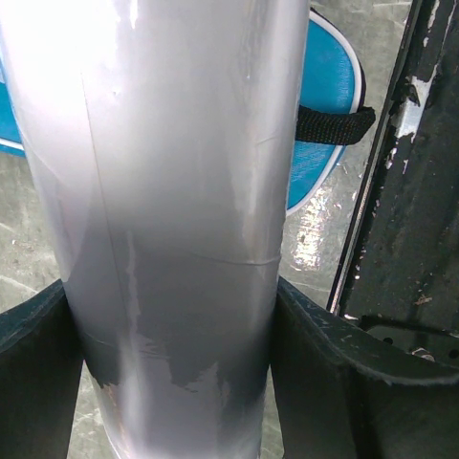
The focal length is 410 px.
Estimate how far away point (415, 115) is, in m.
0.213
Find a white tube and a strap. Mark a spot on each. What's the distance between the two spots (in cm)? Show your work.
White tube: at (155, 81), depth ~ 6.9 cm
Strap: at (324, 128), depth ~ 19.1 cm
Gap in the image plane ~ 7.0 cm
Depth gap = 19.1 - 6.9 = 12.2 cm
Straight-line distance = sqrt(gap in the image plane**2 + depth gap**2) = sqrt(7.0**2 + 12.2**2) = 14.1 cm
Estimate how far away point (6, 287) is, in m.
0.245
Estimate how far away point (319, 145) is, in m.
0.197
